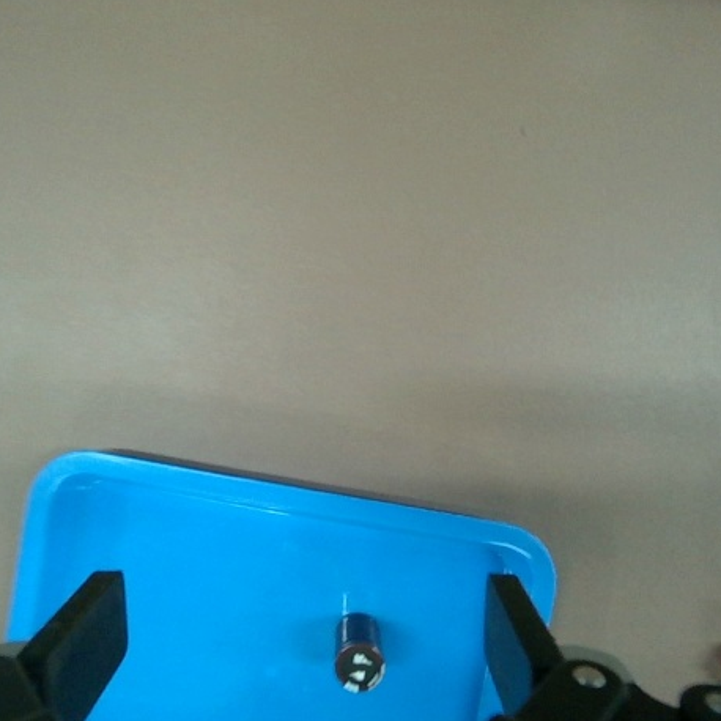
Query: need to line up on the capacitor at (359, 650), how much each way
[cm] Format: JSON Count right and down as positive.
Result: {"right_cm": 2.0, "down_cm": 11.7}
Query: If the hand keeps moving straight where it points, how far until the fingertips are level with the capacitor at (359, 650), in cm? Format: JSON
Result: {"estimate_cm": 18.6}
